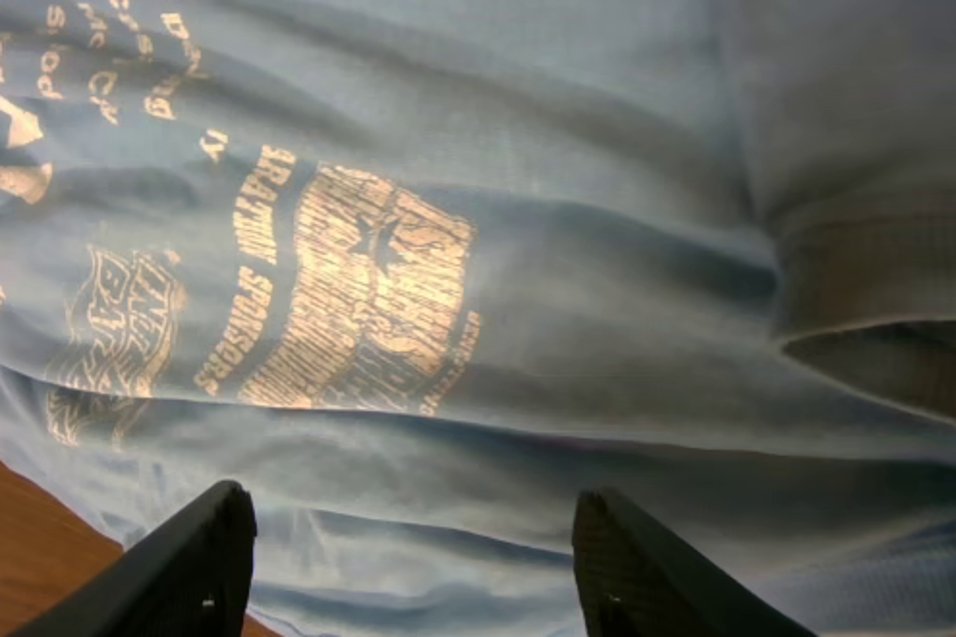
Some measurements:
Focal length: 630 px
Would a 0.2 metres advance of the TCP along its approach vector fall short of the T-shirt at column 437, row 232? no
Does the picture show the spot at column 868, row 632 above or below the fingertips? below
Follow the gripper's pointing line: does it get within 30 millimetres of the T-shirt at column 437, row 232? yes
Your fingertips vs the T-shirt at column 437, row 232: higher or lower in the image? lower
